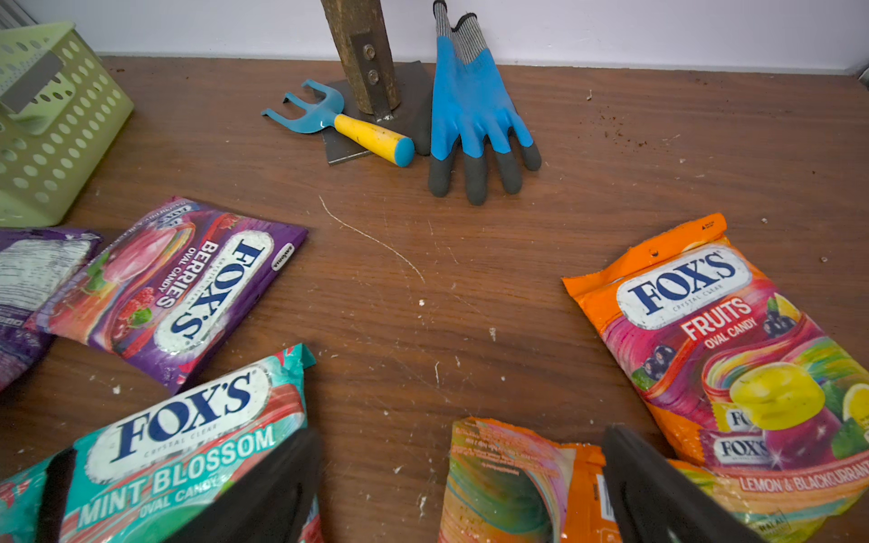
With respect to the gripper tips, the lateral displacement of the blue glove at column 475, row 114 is 25 millimeters to the right.
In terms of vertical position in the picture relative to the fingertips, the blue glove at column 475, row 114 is further up.
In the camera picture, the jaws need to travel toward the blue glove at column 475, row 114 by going up.
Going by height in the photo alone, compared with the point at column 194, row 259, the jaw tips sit lower.
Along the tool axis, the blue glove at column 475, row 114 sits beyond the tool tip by 285 millimeters.
